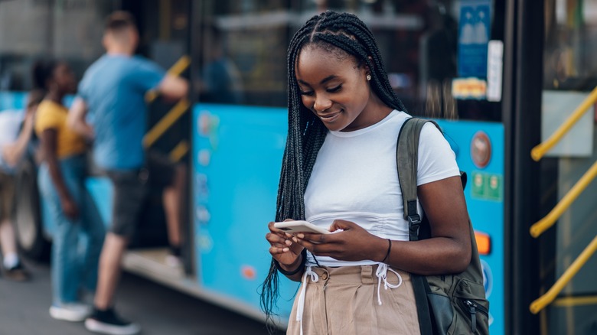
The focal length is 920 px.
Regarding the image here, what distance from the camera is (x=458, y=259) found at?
226 centimetres

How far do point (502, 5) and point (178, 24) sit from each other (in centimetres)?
362

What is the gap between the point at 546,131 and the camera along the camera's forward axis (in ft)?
12.4

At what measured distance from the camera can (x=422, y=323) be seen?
2246 mm

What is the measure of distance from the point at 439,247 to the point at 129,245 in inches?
211

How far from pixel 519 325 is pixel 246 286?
2.08 metres

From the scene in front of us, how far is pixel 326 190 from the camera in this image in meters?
2.37

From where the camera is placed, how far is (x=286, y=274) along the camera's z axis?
2453mm

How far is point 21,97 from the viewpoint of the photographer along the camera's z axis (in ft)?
28.6

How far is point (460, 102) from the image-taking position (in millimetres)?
4059

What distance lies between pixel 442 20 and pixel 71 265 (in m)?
3.22

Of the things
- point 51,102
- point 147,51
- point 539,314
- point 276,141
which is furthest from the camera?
point 147,51

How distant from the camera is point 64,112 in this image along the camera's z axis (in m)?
6.18

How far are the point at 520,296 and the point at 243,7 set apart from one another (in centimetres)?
264

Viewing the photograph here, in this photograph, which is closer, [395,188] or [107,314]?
[395,188]

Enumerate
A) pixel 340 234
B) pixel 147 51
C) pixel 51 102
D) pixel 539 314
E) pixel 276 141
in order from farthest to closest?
pixel 147 51 → pixel 51 102 → pixel 276 141 → pixel 539 314 → pixel 340 234

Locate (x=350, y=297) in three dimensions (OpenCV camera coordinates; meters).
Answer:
(0.13, 0.32, 2.27)

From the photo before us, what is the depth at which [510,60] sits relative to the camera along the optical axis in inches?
148

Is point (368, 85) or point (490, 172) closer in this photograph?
point (368, 85)

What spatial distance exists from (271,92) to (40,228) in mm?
3704

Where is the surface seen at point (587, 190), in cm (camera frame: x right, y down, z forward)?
(118, 9, 375)

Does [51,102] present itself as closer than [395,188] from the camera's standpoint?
No

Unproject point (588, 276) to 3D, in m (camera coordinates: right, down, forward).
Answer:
(1.18, 0.44, 3.75)
